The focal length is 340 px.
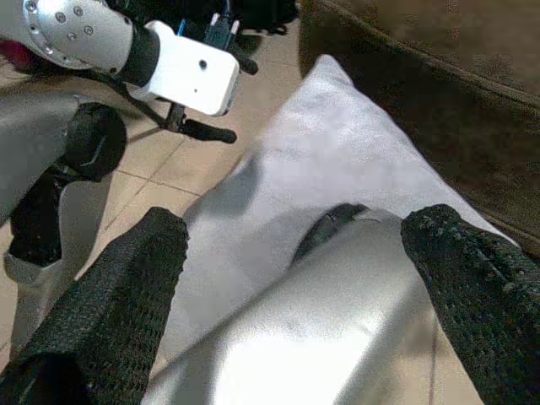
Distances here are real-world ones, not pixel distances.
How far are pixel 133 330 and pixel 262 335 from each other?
0.075 meters

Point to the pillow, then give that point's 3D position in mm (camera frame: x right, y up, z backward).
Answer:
[338,161], at (60, 33, -290)

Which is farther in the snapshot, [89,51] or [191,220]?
[191,220]

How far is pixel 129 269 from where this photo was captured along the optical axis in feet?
0.222

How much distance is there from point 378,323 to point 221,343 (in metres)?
0.063

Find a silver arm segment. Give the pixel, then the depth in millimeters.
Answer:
(321, 337), 131 millimeters

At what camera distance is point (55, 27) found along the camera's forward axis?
209 millimetres

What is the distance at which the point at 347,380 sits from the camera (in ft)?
0.397

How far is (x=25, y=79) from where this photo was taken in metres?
0.965

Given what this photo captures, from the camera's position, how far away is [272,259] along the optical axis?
0.321m

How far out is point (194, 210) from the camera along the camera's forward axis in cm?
40.4

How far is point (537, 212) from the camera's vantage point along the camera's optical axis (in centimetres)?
32.5

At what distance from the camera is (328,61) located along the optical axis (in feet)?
1.262

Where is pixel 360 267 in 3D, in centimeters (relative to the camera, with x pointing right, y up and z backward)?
(4.1, -3.0, -15.3)

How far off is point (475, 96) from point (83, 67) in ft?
1.020

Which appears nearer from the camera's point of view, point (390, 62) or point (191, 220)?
point (390, 62)

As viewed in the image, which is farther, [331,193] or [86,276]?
[331,193]

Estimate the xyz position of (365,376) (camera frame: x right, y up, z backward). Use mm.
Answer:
(35, -64, -124)

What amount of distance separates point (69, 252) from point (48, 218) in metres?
0.053
